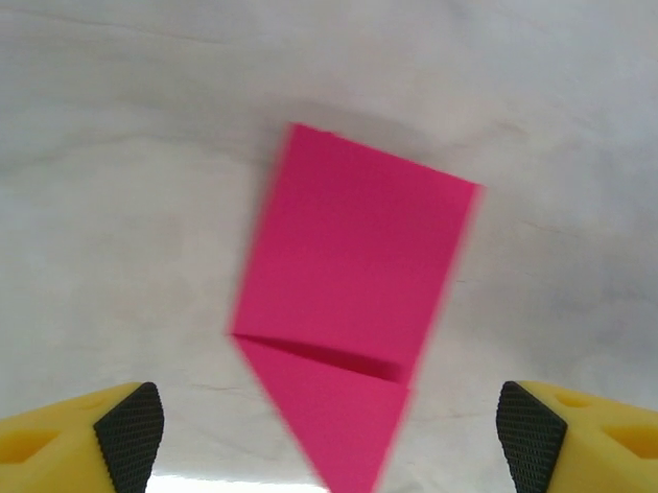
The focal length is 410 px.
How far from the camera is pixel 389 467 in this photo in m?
0.225

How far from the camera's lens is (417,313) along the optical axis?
0.208m

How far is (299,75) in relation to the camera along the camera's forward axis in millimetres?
201

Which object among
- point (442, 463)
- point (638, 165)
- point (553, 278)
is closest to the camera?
point (442, 463)

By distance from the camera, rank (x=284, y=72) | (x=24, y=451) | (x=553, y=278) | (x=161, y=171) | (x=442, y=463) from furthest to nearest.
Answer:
(x=553, y=278)
(x=442, y=463)
(x=284, y=72)
(x=161, y=171)
(x=24, y=451)

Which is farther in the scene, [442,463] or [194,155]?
[442,463]

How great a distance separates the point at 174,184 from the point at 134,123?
0.097 ft

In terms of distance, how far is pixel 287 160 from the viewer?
194 mm

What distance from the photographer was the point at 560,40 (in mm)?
275

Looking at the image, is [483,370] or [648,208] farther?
[648,208]

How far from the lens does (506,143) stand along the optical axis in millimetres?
257

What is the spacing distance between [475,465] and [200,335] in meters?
0.188

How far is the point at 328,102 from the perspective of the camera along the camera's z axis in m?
0.207

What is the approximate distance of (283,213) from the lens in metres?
0.195

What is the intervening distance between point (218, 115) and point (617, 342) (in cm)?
32.0

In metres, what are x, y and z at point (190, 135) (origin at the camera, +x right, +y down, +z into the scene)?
(-0.061, -0.049, 0.181)

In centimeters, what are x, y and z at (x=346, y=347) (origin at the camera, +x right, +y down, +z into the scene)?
(0.8, 4.9, 20.1)

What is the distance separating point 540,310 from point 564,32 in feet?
0.619

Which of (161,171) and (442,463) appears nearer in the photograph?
(161,171)

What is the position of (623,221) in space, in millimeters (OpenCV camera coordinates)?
(220, -18, 306)

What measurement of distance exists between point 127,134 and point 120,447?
135 millimetres

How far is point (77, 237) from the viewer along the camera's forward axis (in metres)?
0.164

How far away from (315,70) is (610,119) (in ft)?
0.761
